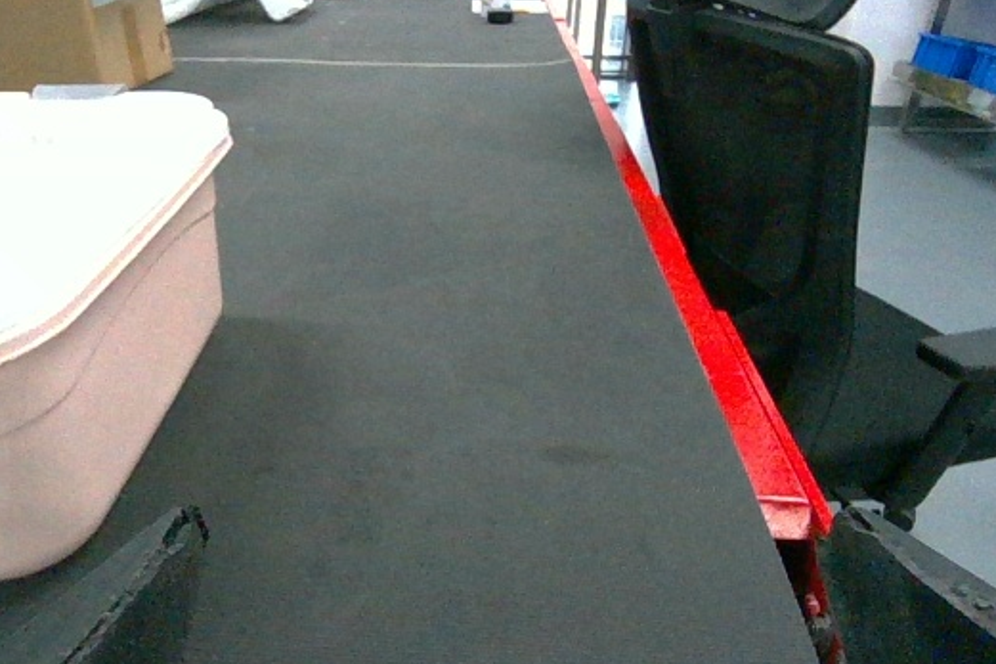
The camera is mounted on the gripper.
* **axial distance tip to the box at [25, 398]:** 6.9 inches
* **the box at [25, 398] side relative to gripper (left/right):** left
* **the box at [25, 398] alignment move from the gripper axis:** 6.9 inches left; 3.8 inches down
